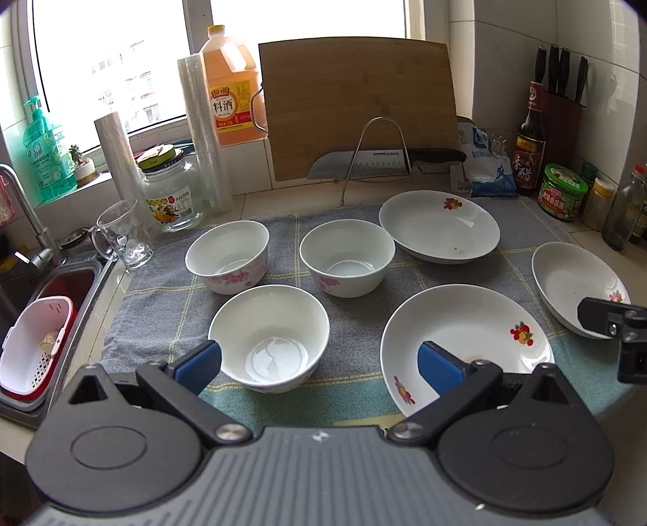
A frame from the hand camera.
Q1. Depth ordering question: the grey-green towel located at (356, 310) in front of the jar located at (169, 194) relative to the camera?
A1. Yep.

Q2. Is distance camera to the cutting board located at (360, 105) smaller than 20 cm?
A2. Nope.

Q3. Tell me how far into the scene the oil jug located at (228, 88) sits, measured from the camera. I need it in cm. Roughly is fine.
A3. 46 cm.

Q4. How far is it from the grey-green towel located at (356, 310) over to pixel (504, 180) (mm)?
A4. 417 mm.

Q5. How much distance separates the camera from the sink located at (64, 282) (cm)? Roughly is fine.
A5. 45 cm.

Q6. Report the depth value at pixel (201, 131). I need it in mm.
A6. 443 mm.

